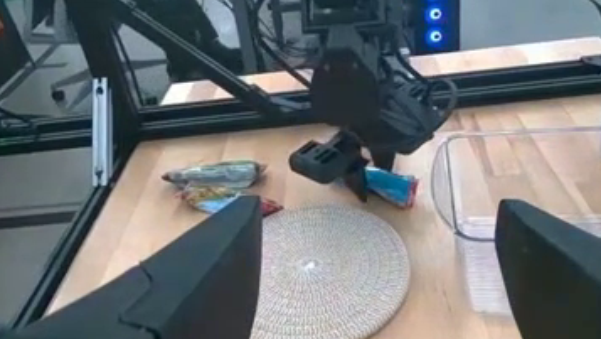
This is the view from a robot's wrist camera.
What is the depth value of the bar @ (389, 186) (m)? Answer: 0.594
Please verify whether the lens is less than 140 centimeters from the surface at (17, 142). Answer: Yes
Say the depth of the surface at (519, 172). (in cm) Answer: 61.8
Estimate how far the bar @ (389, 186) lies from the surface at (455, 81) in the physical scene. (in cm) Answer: 27.2
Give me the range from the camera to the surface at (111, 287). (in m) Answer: 0.072
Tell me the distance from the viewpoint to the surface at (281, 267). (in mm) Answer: 547
